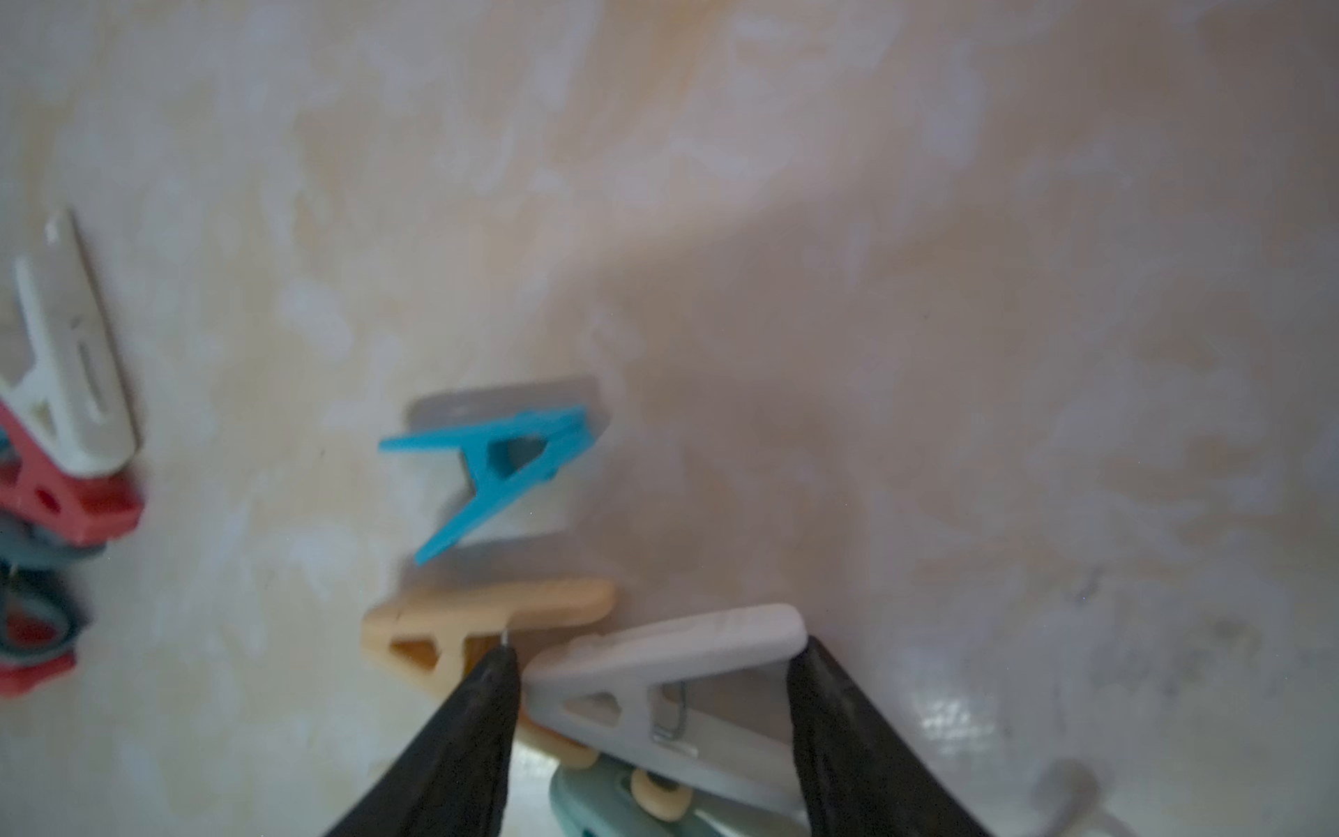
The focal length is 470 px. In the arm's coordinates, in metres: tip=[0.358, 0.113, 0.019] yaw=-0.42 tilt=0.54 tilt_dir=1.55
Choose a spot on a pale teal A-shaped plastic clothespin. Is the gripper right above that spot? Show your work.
Pale teal A-shaped plastic clothespin: at (513, 451)
Going straight down, the gripper lands at: (659, 677)
Gap right in the image ≈ -0.036 m
Gap up in the image ≈ 0.042 m
Image right, in the arm's axes = (cos(yaw), sin(yaw)) = (cos(-0.42), sin(-0.42)) = (0.913, -0.408)
Image up, in the arm's axes = (-sin(yaw), cos(yaw)) = (0.408, 0.913)
Move = gap right · image right + gap up · image up = -0.036 · (0.913, -0.408) + 0.042 · (0.408, 0.913) = (-0.016, 0.053) m
Goal = tip + move = (0.358, 0.113) + (-0.016, 0.053) = (0.342, 0.166) m
Distance to move = √((-0.016)² + 0.053²) = 0.055 m
Lined up (within 0.02 m)? 0.055 ≥ 0.02, so no
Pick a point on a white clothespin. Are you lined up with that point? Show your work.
White clothespin: at (708, 754)
Going straight down, the gripper lands at: (659, 677)
Gap right in the image ≈ 0.011 m
Gap up in the image ≈ -0.014 m
Image right, in the arm's axes = (cos(yaw), sin(yaw)) = (cos(-0.42), sin(-0.42)) = (0.913, -0.408)
Image up, in the arm's axes = (-sin(yaw), cos(yaw)) = (0.408, 0.913)
Move = gap right · image right + gap up · image up = 0.011 · (0.913, -0.408) + (-0.014) · (0.408, 0.913) = (0.004, -0.017) m
Goal = tip + move = (0.358, 0.113) + (0.004, -0.017) = (0.362, 0.096) m
Distance to move = √(0.004² + (-0.017)²) = 0.017 m
Lined up (within 0.02 m)? 0.017 < 0.02, so yes
